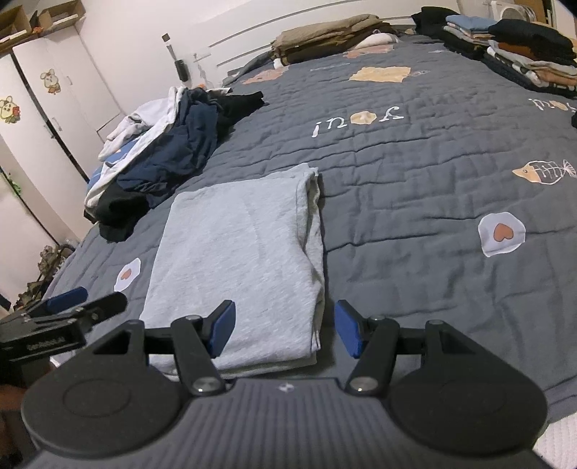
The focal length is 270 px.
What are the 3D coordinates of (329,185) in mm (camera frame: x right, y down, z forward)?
(64, -81, 381)

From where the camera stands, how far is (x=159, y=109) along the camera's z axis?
106.8 centimetres

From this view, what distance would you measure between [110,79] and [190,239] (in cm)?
246.7

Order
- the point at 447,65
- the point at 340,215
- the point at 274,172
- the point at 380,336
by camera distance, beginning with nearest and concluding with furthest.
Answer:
the point at 380,336 < the point at 340,215 < the point at 274,172 < the point at 447,65

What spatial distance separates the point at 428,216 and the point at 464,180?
94mm

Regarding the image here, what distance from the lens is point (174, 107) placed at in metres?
0.635

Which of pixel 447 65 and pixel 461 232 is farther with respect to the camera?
pixel 447 65

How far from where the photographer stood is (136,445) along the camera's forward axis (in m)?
0.034

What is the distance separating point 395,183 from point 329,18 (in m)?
1.533

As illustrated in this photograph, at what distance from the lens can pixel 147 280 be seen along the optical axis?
375 mm

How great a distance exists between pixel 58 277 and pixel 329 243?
2.356 feet

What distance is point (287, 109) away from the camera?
68.6 cm

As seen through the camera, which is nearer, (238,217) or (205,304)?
(205,304)

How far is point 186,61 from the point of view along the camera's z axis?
5.259ft

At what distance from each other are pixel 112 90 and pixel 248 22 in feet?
4.749

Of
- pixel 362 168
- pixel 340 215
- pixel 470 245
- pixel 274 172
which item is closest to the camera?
pixel 470 245

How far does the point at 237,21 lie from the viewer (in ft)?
4.237

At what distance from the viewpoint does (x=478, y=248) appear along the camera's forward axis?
228mm

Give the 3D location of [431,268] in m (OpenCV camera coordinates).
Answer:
(0.144, 0.027, 0.237)

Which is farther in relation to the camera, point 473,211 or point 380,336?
point 473,211

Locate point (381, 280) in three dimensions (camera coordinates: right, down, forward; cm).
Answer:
(9.3, 3.8, 24.9)

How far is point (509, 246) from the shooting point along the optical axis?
0.684 ft

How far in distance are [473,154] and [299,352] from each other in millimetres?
375
